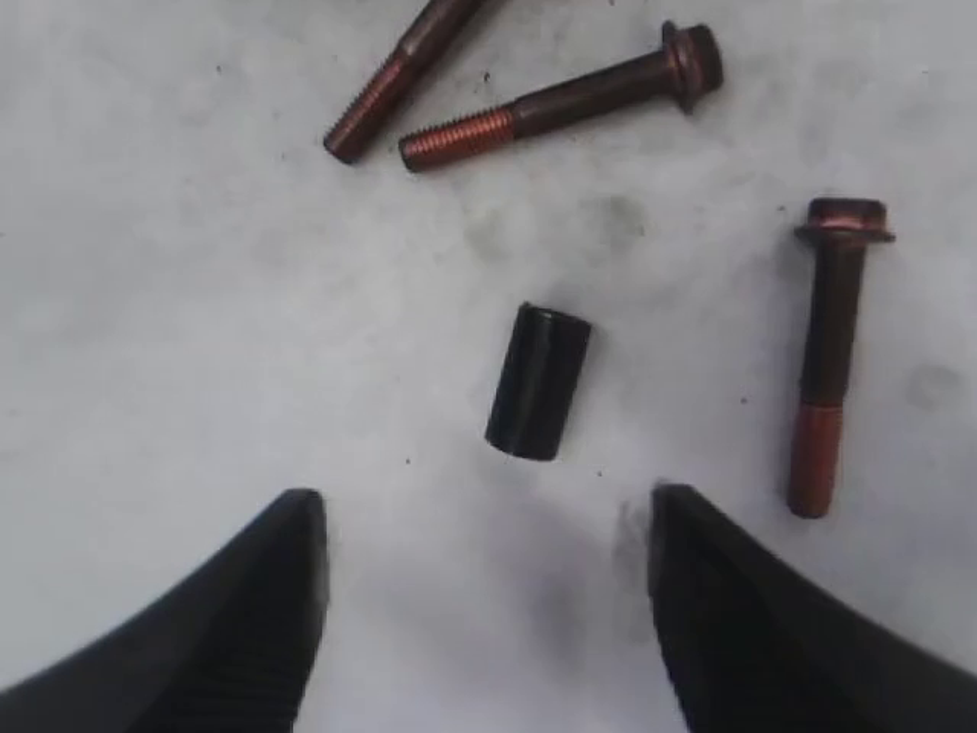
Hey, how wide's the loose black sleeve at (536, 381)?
1.8 cm
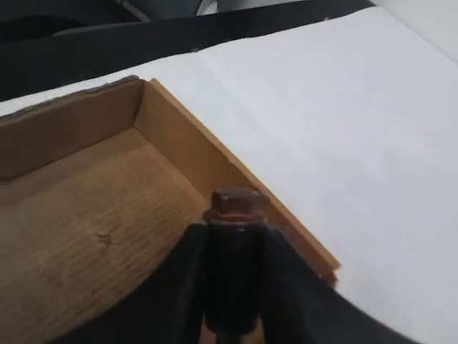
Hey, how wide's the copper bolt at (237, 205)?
1.9 cm
